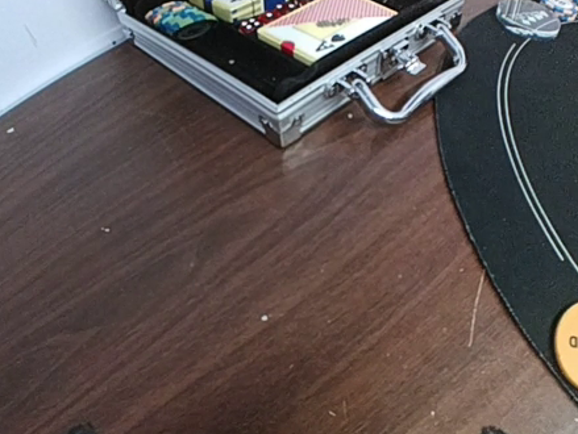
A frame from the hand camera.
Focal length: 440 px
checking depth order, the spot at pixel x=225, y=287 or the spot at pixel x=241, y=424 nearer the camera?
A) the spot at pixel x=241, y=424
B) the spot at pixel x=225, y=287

A) the spot at pixel x=241, y=424

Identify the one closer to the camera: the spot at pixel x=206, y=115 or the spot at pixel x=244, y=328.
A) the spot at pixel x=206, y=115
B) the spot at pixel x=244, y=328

B) the spot at pixel x=244, y=328

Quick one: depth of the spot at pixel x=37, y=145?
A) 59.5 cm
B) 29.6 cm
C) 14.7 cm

B) 29.6 cm

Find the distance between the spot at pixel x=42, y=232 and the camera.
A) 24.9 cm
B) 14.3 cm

A) 24.9 cm

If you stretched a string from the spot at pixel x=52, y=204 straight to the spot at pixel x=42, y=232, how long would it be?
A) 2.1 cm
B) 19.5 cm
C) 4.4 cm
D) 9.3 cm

A) 2.1 cm

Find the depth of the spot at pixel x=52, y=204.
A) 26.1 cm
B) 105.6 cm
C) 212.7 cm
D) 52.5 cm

A) 26.1 cm

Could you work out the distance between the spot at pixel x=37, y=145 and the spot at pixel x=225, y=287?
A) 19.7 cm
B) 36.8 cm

A) 19.7 cm

